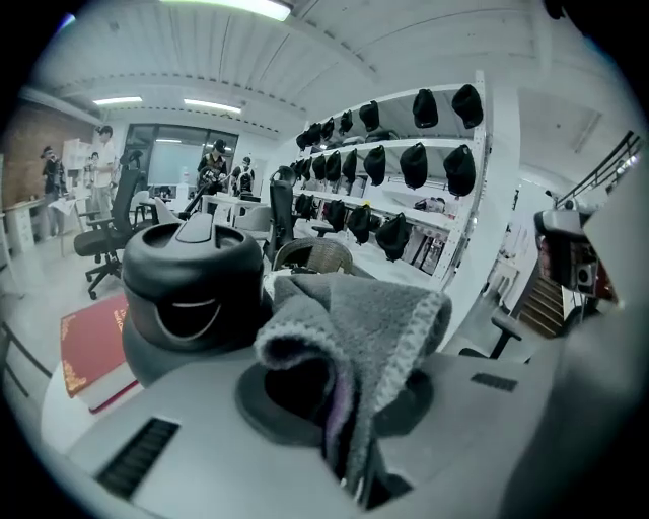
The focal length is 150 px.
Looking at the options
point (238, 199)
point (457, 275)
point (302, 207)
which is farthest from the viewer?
point (238, 199)

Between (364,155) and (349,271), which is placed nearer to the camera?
(349,271)

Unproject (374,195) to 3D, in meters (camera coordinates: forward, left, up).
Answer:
(6.309, -2.053, 2.746)

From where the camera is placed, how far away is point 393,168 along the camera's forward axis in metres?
1.259

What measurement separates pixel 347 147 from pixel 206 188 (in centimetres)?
139.6

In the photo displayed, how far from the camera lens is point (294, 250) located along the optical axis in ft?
3.912

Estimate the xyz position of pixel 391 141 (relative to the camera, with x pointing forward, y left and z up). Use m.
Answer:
(0.812, -0.415, 0.757)

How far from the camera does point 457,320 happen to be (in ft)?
2.908

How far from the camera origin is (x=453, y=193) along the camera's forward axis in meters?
0.569

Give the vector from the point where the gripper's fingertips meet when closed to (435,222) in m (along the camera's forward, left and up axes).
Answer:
(0.559, -0.533, 0.229)

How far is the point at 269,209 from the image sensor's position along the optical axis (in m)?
1.426

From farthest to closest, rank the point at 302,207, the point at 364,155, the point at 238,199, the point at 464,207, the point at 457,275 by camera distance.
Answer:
the point at 238,199
the point at 302,207
the point at 364,155
the point at 457,275
the point at 464,207

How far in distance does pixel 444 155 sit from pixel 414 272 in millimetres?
872

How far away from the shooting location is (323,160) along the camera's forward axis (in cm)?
133.6

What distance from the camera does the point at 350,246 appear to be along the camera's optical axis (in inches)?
45.25

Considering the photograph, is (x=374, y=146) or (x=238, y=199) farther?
(x=238, y=199)

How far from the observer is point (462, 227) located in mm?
575

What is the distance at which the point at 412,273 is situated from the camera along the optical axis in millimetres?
1109

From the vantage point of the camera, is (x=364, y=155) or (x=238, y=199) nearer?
(x=364, y=155)

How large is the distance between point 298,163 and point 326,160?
522 millimetres

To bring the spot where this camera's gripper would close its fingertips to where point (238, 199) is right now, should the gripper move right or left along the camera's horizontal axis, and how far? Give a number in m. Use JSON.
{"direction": "left", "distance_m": 1.239}

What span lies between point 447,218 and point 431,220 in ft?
0.270

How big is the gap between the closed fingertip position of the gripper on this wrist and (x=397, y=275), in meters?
0.979

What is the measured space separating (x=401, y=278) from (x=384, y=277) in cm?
13.6

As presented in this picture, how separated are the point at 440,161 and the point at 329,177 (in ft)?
2.866

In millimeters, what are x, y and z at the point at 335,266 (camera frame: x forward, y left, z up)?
(1105, -52, -64)

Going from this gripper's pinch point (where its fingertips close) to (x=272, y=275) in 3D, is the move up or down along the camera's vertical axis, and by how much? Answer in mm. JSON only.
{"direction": "down", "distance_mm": 63}
